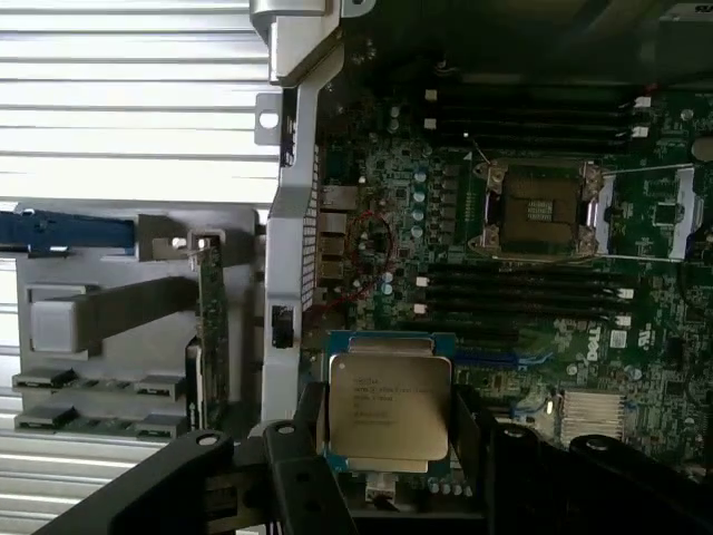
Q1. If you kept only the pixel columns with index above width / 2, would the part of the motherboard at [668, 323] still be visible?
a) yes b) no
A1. a

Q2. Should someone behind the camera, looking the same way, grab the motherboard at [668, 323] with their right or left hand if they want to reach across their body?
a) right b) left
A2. b

